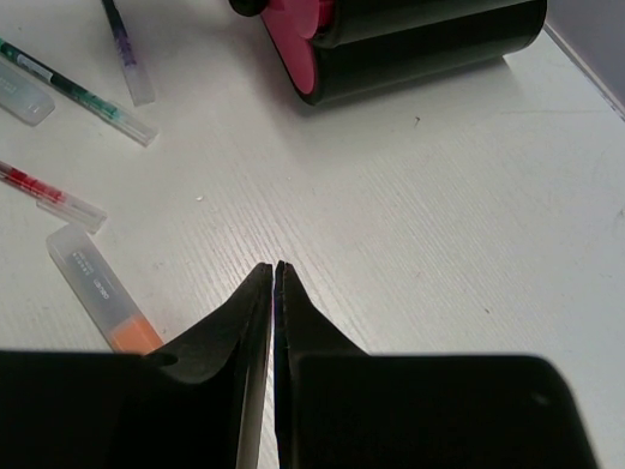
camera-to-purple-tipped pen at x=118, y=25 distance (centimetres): 34.1
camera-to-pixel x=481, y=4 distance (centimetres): 29.3
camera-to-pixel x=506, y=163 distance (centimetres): 36.5
